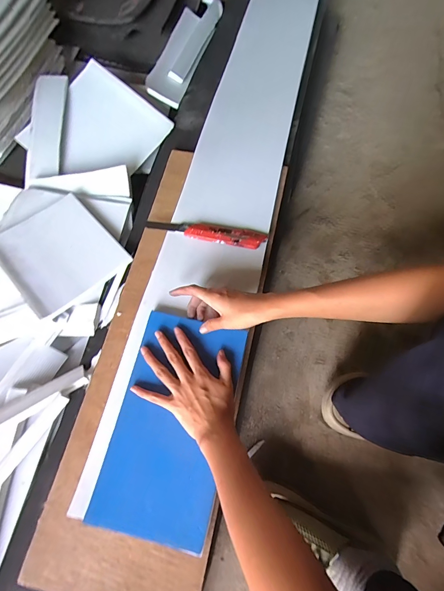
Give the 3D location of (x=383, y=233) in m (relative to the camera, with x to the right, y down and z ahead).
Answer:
(0.335, -0.127, 0.654)

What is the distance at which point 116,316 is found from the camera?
19.90 inches

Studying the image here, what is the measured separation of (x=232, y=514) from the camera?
11.17 inches

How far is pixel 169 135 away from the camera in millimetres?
630

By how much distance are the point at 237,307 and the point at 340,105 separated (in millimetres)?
640

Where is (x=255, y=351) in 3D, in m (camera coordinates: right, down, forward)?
(0.061, 0.102, 0.560)

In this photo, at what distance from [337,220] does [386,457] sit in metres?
0.448

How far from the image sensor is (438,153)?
71.6cm

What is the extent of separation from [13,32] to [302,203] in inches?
25.49

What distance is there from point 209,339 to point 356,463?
32.3 centimetres

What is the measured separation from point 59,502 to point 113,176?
0.525 metres

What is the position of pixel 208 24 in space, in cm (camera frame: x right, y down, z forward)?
(-3.1, -63.0, 76.2)

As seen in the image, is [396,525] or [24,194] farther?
[24,194]

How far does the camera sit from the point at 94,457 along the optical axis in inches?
16.41

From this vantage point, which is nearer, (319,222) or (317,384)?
(317,384)

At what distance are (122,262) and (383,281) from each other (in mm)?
397

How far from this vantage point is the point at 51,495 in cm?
41.9

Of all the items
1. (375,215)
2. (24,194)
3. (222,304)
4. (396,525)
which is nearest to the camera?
(222,304)

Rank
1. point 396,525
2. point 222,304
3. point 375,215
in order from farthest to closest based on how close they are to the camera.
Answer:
point 375,215 → point 396,525 → point 222,304

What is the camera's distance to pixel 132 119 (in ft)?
2.201

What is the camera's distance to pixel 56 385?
46.4 cm

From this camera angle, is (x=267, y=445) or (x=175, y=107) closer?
(x=267, y=445)

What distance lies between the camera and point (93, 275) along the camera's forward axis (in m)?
0.526
